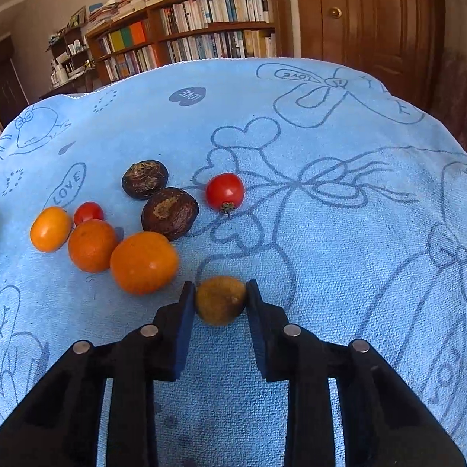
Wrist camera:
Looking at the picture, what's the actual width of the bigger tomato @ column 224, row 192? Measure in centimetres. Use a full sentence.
A gripper closing on the bigger tomato @ column 224, row 192 needs an opening of about 2.9 cm.
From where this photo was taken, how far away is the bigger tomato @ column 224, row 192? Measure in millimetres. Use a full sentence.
The camera sees the bigger tomato @ column 224, row 192 at a depth of 155 mm.
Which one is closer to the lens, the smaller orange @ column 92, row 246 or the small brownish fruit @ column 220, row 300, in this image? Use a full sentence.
Of the small brownish fruit @ column 220, row 300 and the smaller orange @ column 92, row 246, the one nearer the lens is the small brownish fruit.
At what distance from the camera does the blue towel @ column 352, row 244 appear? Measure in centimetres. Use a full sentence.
From the lens, the blue towel @ column 352, row 244 is about 13.5 cm away.
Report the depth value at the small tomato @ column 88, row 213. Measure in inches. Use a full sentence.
The depth of the small tomato @ column 88, row 213 is 6.5 in.
